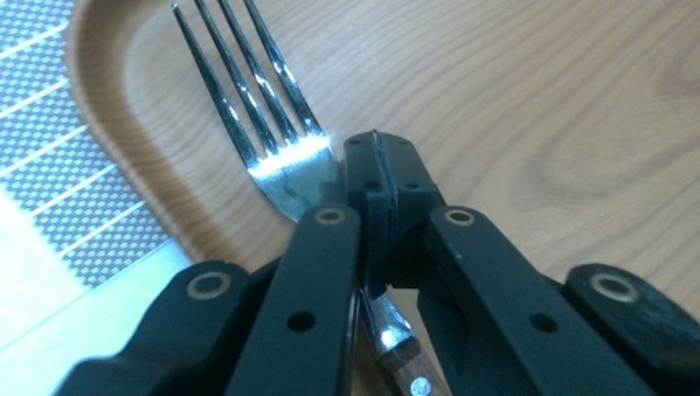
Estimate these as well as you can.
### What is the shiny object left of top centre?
a fork

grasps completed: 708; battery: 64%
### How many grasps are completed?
708 grasps have been completed.

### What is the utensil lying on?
a wood-grain tray

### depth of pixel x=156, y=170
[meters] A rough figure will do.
0.09 m.

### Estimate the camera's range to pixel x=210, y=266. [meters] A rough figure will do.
0.07 m.

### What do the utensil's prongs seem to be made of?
shiny metal

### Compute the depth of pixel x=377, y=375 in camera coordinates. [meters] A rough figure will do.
0.10 m.

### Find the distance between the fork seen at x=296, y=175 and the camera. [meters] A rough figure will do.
0.10 m.

